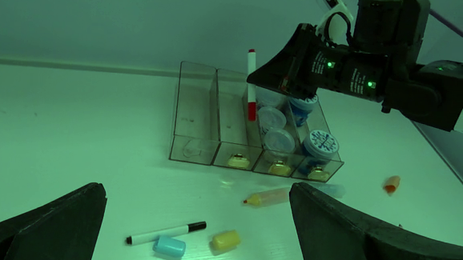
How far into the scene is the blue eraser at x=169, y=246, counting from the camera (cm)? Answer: 44 cm
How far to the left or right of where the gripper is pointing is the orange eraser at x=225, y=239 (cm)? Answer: 3 cm to the right
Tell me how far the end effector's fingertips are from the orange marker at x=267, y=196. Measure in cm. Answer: 42 cm
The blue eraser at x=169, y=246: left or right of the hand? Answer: Left
